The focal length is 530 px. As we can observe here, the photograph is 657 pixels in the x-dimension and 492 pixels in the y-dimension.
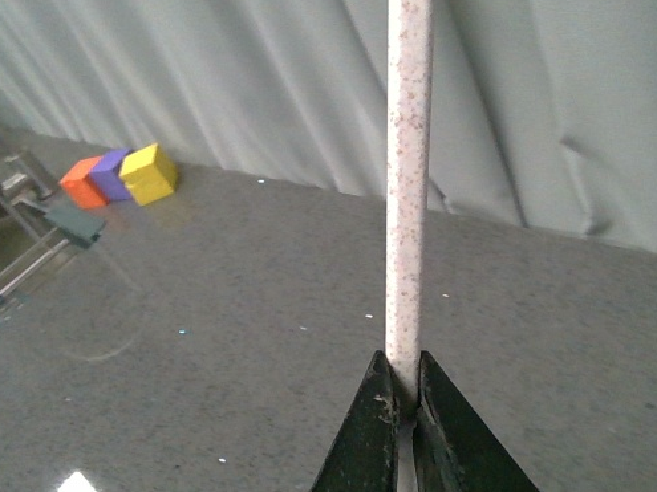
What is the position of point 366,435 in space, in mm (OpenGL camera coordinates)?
(5, -27, -74)

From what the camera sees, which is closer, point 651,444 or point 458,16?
point 651,444

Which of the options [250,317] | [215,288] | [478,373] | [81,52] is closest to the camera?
[478,373]

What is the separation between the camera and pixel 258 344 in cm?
52.2

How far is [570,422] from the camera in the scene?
13.75 inches

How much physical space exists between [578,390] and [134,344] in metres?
0.460

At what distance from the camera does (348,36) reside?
0.463 meters

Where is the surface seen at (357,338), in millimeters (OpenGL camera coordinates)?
(27, -84, -477)

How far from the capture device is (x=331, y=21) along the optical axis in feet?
1.517

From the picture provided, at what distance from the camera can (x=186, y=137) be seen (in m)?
0.837

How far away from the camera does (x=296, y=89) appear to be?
56.6cm

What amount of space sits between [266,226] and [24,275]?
0.456m

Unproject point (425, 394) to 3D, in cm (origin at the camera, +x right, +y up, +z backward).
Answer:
(1.5, -2.4, -8.4)

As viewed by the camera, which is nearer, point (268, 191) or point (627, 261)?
point (627, 261)

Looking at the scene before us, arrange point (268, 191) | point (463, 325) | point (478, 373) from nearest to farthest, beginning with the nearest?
1. point (478, 373)
2. point (463, 325)
3. point (268, 191)

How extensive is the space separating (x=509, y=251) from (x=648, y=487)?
22.7cm

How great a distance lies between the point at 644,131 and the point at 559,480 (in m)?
0.236

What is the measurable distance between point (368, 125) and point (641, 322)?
305mm

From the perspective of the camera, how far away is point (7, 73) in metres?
1.202

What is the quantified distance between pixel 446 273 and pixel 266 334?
186 mm

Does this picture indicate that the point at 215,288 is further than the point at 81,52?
No

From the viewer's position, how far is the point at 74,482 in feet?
1.593

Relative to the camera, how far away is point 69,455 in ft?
1.680
